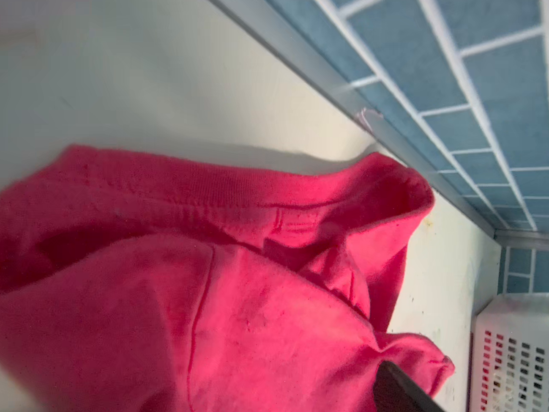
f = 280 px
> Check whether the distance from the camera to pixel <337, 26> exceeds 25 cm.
nope
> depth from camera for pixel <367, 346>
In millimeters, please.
177 mm or so.
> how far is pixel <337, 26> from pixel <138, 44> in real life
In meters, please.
0.112 m or so.
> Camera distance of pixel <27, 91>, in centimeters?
Maybe 7.3 cm.
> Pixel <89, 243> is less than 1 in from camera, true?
nope
